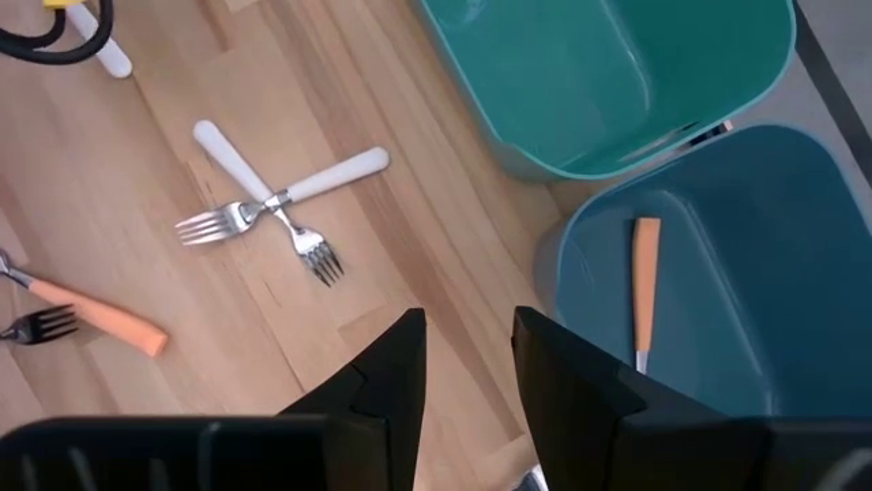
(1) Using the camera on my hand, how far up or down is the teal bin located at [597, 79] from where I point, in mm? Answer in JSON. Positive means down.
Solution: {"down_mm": -59}
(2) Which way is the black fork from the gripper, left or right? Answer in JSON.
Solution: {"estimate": "left"}
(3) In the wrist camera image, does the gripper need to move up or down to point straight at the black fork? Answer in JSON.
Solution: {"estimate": "down"}
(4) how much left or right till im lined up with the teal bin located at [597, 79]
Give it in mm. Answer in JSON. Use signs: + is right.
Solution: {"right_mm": 129}
